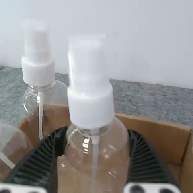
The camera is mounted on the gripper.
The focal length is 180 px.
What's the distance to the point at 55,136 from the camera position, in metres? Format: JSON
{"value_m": 0.110}

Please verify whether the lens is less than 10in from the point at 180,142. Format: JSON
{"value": true}

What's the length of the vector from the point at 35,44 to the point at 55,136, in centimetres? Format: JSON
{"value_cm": 6.3}

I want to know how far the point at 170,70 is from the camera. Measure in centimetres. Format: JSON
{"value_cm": 30.1}

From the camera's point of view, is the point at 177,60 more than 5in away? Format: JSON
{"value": true}

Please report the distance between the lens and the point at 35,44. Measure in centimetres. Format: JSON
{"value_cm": 12.2}

